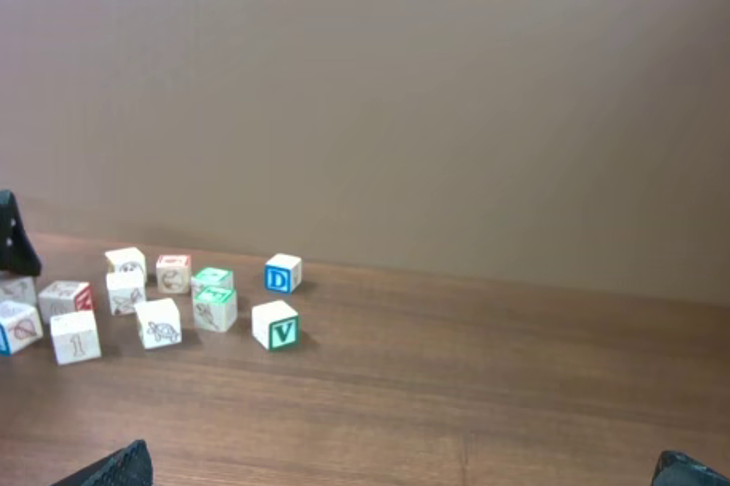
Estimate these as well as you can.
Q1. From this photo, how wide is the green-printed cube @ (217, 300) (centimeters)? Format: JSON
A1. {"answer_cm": 3.7}

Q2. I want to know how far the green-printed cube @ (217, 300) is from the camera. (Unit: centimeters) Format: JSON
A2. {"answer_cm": 45.2}

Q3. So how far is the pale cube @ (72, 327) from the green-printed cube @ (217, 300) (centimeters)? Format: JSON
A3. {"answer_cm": 11.0}

